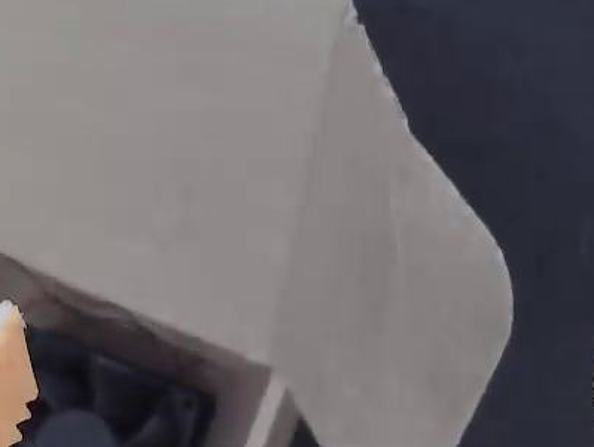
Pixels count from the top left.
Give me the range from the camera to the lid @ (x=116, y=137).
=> 0.249 metres
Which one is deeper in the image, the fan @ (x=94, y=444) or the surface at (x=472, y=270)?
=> the fan @ (x=94, y=444)
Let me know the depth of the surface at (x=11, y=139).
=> 0.263 metres
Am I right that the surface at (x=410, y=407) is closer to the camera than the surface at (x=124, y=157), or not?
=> yes
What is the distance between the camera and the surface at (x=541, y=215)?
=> 0.362 metres
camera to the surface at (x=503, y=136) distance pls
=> 0.372 metres
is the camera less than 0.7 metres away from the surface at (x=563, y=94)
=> yes
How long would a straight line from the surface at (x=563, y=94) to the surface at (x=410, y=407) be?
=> 0.231 metres
